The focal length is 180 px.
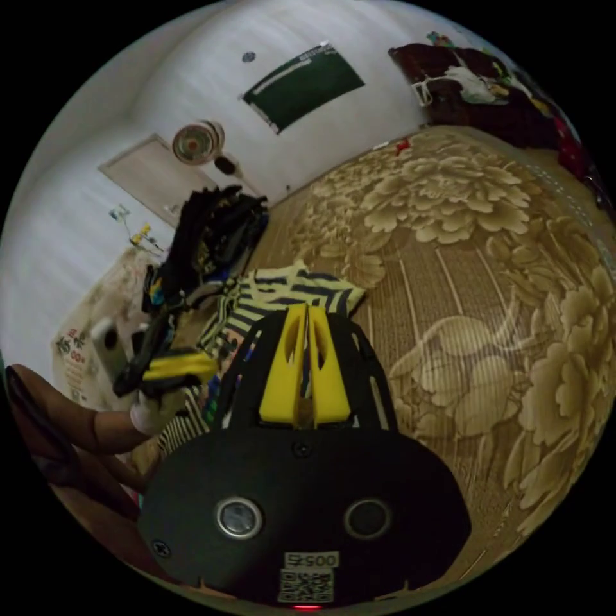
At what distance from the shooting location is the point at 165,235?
188.7 centimetres

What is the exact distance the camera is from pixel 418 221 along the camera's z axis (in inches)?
13.11

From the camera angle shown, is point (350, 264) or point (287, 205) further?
point (287, 205)

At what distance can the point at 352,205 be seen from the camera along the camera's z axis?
51.7 centimetres

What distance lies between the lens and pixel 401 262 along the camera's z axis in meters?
0.323

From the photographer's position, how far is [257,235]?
86.5cm

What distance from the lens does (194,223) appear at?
2.103ft

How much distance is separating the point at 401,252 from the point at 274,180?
118.56 inches

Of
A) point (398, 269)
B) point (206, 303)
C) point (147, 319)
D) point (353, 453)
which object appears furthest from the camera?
point (147, 319)

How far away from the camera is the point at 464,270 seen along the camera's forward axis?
9.21 inches

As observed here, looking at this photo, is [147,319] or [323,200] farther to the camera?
[147,319]

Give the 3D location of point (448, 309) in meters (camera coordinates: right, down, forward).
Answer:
(0.223, -0.006, 0.233)

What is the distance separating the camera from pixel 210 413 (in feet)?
1.510

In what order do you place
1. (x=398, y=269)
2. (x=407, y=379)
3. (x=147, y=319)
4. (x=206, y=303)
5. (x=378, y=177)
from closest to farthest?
1. (x=407, y=379)
2. (x=398, y=269)
3. (x=378, y=177)
4. (x=206, y=303)
5. (x=147, y=319)

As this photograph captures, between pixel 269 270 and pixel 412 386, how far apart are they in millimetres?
563

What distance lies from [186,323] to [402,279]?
1.210 metres

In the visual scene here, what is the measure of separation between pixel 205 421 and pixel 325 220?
77.5 cm

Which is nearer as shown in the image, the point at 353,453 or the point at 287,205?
the point at 353,453

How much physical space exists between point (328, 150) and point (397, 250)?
106.71 inches

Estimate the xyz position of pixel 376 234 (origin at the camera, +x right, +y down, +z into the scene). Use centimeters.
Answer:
(17.1, -19.1, 39.6)

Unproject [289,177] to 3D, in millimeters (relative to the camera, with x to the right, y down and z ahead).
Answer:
(-270, -2145, 2384)

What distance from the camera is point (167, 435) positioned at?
0.577 m

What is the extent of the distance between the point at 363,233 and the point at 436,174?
313 millimetres
